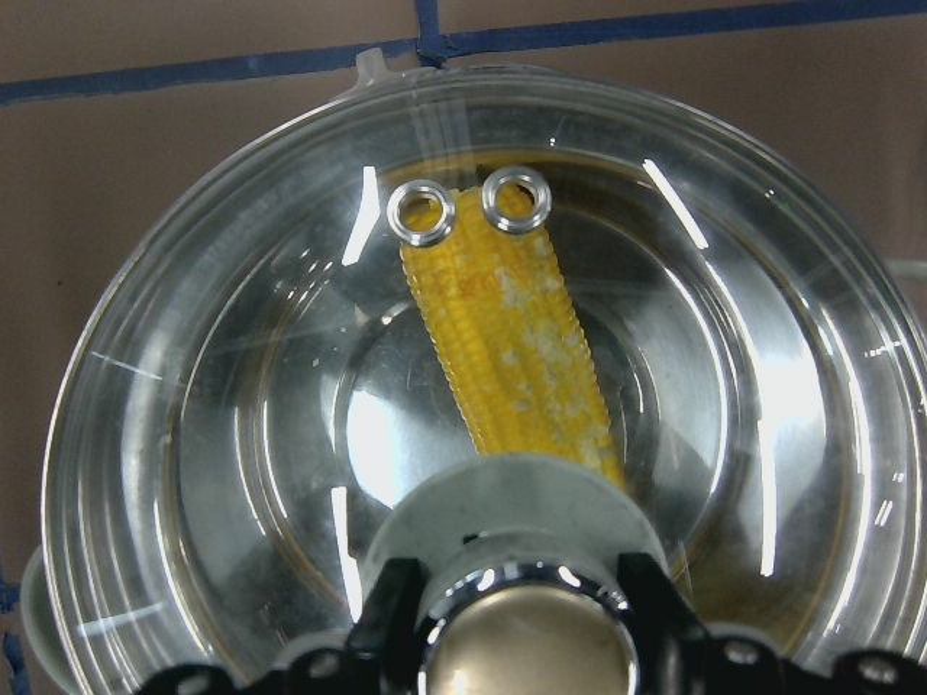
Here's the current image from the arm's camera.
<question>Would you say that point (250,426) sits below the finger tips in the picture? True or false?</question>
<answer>false</answer>
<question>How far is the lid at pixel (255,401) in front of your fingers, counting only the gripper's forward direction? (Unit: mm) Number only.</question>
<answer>93</answer>
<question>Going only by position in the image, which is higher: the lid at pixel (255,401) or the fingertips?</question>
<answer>the lid at pixel (255,401)</answer>
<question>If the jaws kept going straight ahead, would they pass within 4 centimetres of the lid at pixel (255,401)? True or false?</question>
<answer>false</answer>
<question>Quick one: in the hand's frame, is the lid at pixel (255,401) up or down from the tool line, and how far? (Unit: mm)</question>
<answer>up 27</answer>
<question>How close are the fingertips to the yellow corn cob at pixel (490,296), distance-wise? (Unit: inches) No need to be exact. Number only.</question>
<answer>4</answer>
